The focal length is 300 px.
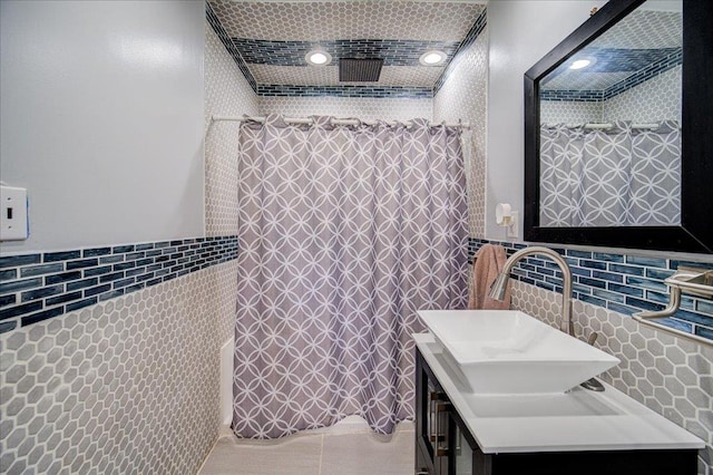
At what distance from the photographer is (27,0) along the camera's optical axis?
0.70 m

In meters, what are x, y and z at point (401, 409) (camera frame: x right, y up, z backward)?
(0.27, -1.02, -1.81)

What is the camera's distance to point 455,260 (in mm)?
1775

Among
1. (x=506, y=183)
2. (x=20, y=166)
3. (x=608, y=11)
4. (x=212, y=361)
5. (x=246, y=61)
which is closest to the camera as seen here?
(x=20, y=166)

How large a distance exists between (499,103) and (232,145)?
1.64m

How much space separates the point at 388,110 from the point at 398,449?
2498 millimetres

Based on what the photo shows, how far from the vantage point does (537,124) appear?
1.19m

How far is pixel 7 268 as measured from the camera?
2.15ft

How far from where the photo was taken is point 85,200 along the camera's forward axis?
0.86m

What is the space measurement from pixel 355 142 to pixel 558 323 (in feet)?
4.28

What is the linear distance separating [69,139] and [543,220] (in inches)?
60.2

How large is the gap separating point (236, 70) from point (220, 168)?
83 cm

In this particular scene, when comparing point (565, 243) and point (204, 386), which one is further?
point (204, 386)

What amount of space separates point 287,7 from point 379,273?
1600 mm

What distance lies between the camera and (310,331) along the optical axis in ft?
5.66

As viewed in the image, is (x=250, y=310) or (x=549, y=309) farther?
(x=250, y=310)

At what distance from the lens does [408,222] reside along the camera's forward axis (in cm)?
175

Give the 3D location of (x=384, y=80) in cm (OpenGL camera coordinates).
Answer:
(24, 132, -256)

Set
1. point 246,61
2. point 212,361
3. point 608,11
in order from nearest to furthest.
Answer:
point 608,11 < point 212,361 < point 246,61

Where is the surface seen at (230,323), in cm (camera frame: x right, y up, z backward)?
(-83, -57, -201)

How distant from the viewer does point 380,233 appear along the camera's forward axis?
174 centimetres

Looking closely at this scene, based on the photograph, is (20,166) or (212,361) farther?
(212,361)

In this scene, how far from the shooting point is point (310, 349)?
5.67 feet
